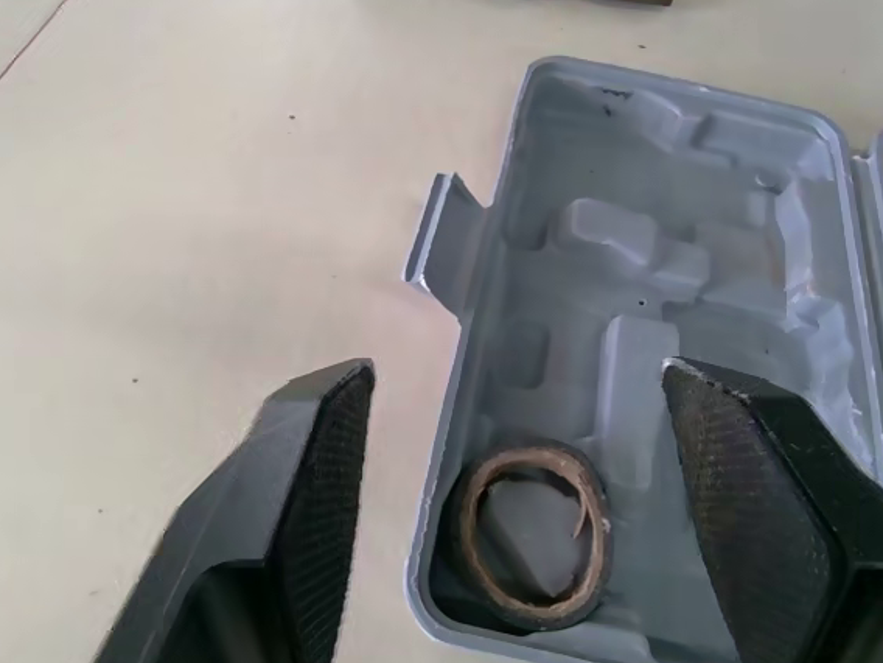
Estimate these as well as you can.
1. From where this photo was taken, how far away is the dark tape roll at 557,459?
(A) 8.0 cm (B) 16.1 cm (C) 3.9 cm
B
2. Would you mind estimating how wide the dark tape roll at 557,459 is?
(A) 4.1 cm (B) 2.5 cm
A
